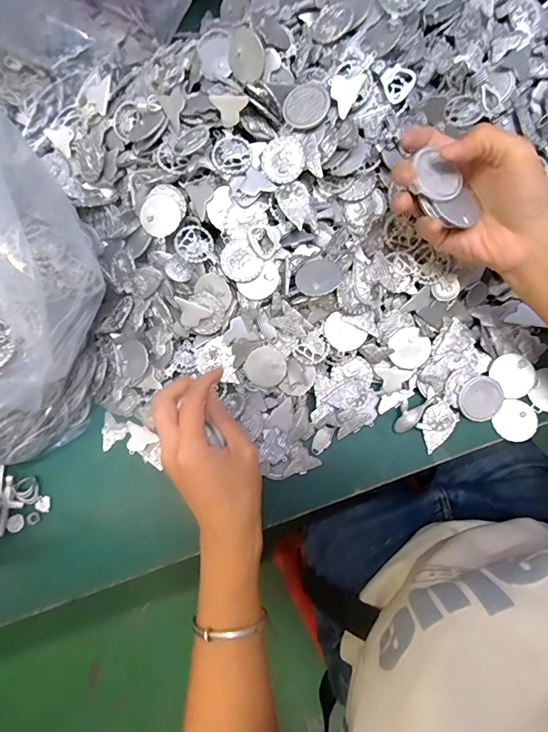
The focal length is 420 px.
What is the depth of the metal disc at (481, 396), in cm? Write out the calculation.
Endpoints: (457, 398), (504, 398)
True span: about 4.3 cm
Span in pixels = 504 - 457 = 47 px
Depth = focal length * true span / span in pixels = 420 * 4.3 / 47 = 38.4 cm
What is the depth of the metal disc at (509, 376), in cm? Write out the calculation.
Endpoints: (488, 376), (535, 376)
True span: about 4.3 cm
Span in pixels = 535 - 488 = 47 px
Depth = focal length * true span / span in pixels = 420 * 4.3 / 47 = 38.4 cm
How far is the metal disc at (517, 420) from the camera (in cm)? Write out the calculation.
Endpoints: (491, 420), (538, 420)
True span: about 4.2 cm
Span in pixels = 538 - 491 = 47 px
Depth = focal length * true span / span in pixels = 420 * 4.2 / 47 = 37.5 cm
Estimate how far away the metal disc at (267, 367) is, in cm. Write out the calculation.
Endpoints: (264, 345), (264, 389)
True span: about 4.1 cm
Span in pixels = 389 - 345 = 44 px
Depth = focal length * true span / span in pixels = 420 * 4.1 / 44 = 39.1 cm
